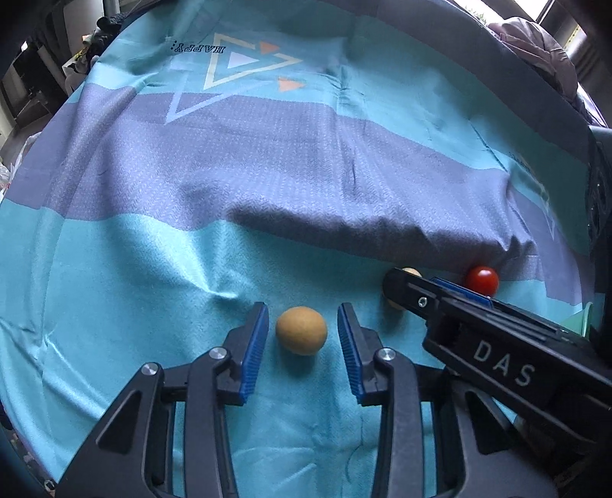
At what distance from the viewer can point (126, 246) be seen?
0.344 ft

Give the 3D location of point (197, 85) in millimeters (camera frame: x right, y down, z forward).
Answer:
(-119, -181, 189)

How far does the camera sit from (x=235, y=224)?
11.8cm

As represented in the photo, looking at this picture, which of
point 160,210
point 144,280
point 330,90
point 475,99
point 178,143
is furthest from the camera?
point 475,99

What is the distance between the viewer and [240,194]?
0.402 ft

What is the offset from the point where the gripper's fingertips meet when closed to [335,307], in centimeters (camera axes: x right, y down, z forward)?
(1.8, -0.1, 0.8)

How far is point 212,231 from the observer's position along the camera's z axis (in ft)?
0.37

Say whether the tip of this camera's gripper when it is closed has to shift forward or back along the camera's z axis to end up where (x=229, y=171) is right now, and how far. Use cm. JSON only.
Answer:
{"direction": "forward", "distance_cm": 2.3}

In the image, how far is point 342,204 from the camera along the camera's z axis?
14.0 centimetres

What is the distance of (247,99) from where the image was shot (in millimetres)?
190

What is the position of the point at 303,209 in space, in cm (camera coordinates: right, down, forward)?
(-0.1, -2.2, 12.5)

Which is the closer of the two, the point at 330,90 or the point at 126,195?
the point at 126,195

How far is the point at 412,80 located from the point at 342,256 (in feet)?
1.02

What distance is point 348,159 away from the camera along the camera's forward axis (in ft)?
0.55

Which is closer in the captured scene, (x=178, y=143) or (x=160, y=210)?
(x=160, y=210)

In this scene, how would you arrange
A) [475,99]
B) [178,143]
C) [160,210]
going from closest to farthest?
[160,210] → [178,143] → [475,99]

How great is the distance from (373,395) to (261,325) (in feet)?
0.18

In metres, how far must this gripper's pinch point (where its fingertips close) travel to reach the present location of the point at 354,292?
0.03

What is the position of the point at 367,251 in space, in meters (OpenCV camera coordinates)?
(0.036, 0.001, 0.136)

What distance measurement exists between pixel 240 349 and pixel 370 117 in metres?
0.24

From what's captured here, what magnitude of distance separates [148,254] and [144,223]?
0.02 metres

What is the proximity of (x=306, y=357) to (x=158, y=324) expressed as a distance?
82mm

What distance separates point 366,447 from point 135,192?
0.22 m

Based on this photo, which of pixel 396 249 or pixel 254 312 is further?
pixel 396 249

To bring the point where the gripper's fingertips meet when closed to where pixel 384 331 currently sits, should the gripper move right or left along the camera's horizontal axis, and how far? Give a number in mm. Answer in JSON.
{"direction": "right", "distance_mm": 51}

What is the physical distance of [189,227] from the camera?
4.74 inches

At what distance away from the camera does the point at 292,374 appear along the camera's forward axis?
0.392ft
